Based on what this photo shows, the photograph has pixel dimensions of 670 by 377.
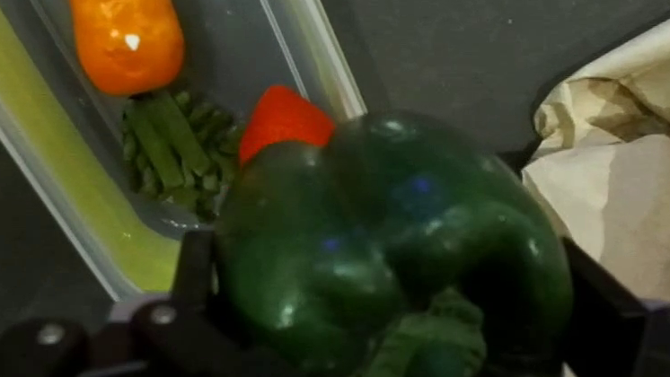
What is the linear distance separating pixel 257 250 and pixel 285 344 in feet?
0.06

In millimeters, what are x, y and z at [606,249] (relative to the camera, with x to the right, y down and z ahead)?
(98, 23, 253)

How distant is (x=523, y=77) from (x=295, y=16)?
0.342ft

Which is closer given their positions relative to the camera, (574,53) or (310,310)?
(310,310)

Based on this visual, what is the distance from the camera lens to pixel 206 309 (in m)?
0.13

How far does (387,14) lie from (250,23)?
58 mm

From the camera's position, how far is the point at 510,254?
0.423 ft

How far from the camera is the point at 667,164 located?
0.29m

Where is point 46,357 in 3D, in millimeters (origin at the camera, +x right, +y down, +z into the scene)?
(-45, 26, 98)

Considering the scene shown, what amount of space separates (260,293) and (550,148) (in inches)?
8.39

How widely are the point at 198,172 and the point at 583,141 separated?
0.554ft

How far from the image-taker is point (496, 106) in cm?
30.4

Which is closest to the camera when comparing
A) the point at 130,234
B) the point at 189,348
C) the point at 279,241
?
the point at 189,348

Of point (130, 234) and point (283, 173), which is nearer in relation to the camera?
point (283, 173)

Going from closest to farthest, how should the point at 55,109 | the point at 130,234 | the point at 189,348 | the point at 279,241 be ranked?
the point at 189,348, the point at 279,241, the point at 55,109, the point at 130,234

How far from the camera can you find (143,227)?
28.8 centimetres

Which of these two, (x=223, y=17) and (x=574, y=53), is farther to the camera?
(x=574, y=53)

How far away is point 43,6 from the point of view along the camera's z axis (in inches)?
10.17

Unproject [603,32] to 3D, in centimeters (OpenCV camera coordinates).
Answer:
(11.4, -6.7, 29.8)

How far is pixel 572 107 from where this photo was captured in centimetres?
29.4

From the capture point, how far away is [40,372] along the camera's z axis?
0.309ft

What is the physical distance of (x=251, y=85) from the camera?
11.18 inches

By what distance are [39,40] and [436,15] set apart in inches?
6.54
